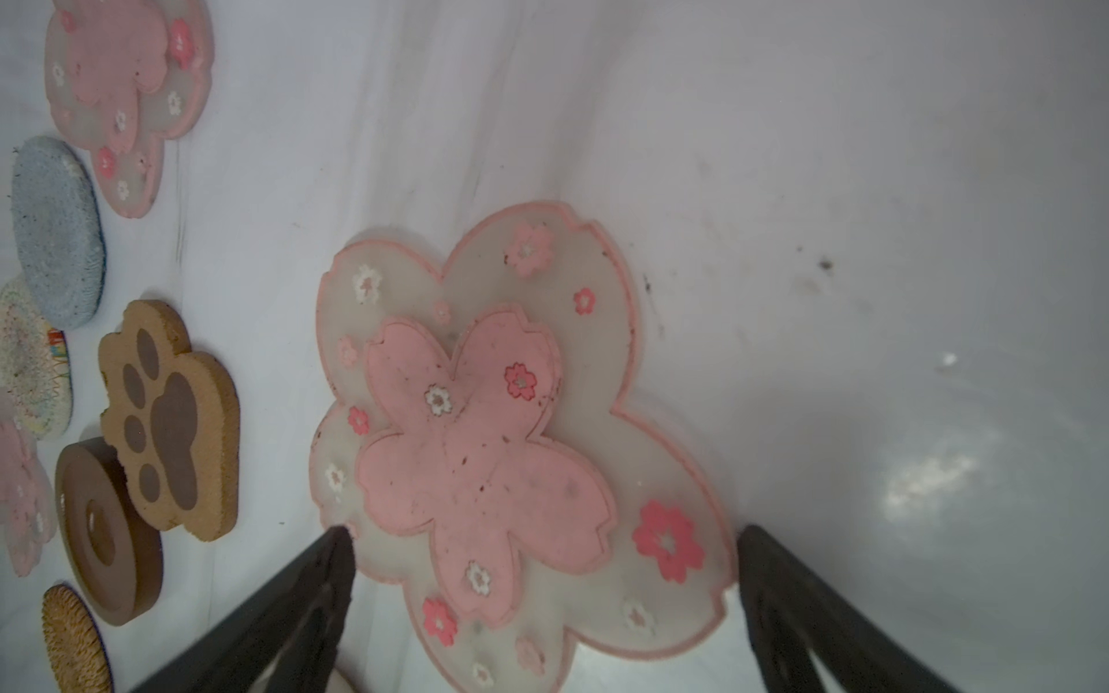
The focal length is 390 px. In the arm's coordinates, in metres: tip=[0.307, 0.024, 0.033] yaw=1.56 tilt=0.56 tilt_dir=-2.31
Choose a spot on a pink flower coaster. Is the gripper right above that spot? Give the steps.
Pink flower coaster: pixel (514, 499)
Going straight down, the gripper lands at: (563, 509)
Gap right in the picture ≈ -0.016 m
Gap up in the picture ≈ 0.000 m
Picture right, in the arm's axes = (cos(yaw), sin(yaw)) = (cos(1.56), sin(1.56)) = (0.011, 1.000)
Picture up, in the arm's axes = (-sin(yaw), cos(yaw)) = (-1.000, 0.011)
Move = gap right * picture right + gap up * picture up = -0.016 * (0.011, 1.000) + 0.000 * (-1.000, 0.011) = (0.000, -0.016) m
Goal = tip + move = (0.307, 0.024) + (0.000, -0.016) = (0.307, 0.008) m
Distance to move = sqrt(0.000^2 + (-0.016)^2) = 0.016 m
Lined up (within 0.02 m)? 0.016 < 0.02, so yes
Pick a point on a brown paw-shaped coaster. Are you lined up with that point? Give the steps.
Brown paw-shaped coaster: pixel (171, 414)
Going straight down, the gripper lands at: (563, 509)
Gap right in the picture ≈ -0.207 m
Gap up in the picture ≈ 0.000 m
Picture right, in the arm's axes = (cos(yaw), sin(yaw)) = (cos(1.56), sin(1.56)) = (0.011, 1.000)
Picture up, in the arm's axes = (-sin(yaw), cos(yaw)) = (-1.000, 0.011)
Move = gap right * picture right + gap up * picture up = -0.207 * (0.011, 1.000) + 0.000 * (-1.000, 0.011) = (-0.002, -0.207) m
Goal = tip + move = (0.307, 0.024) + (-0.002, -0.207) = (0.305, -0.183) m
Distance to move = sqrt((-0.002)^2 + (-0.207)^2) = 0.207 m
Lined up (within 0.02 m)? 0.207 >= 0.02, so no
